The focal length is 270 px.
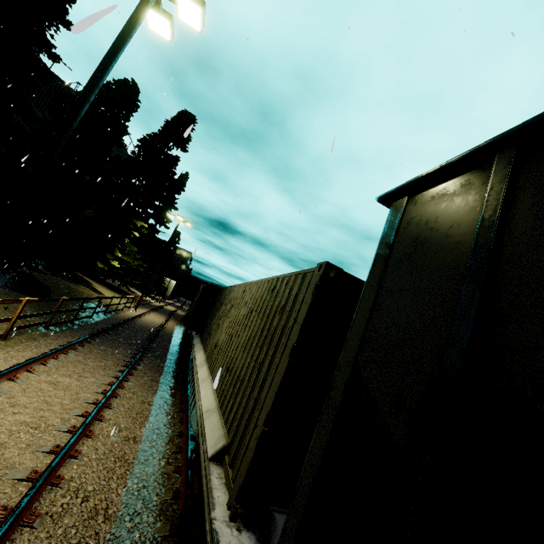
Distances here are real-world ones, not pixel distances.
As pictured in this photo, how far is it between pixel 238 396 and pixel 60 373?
20.5 feet

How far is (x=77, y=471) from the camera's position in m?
4.30

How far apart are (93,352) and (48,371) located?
116 inches

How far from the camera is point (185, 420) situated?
7.38 m

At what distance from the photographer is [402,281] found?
57.1 inches

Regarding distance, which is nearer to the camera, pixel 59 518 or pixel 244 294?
pixel 59 518

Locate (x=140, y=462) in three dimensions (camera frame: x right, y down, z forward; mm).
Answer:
(-2540, 3691, 5262)

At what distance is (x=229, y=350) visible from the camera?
5.71m

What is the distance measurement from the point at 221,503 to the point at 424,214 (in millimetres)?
3156

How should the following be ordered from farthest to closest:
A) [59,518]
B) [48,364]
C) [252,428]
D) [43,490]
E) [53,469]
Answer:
[48,364], [53,469], [43,490], [59,518], [252,428]

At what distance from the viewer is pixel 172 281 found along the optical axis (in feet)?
237

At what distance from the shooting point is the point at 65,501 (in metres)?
3.71

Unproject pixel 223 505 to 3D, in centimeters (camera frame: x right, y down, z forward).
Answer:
(-47, 229, 267)

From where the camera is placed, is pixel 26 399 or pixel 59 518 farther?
pixel 26 399

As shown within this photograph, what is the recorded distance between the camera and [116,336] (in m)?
13.5

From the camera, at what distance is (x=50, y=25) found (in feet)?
54.1

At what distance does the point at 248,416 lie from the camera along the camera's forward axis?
10.7 feet

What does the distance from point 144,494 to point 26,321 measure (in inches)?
351

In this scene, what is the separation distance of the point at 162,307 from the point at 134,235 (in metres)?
14.4

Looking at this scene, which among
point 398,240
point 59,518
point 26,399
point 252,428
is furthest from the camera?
point 26,399

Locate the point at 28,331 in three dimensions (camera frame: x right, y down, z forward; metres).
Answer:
(-8.54, 2.07, 9.54)

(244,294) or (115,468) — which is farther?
(244,294)

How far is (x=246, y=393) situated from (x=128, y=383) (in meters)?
6.47
